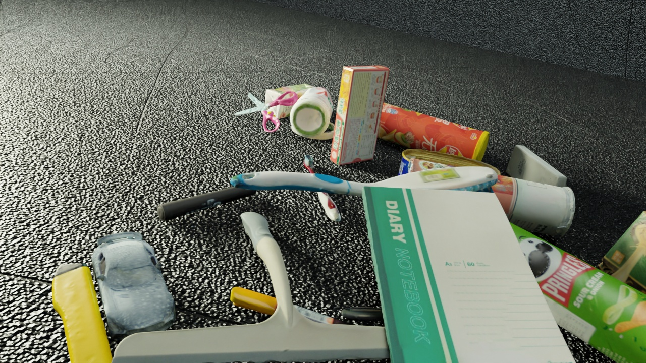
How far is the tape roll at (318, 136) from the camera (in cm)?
87.1
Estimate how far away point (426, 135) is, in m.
0.811
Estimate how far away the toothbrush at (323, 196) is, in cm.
65.4
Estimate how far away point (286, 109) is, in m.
0.919
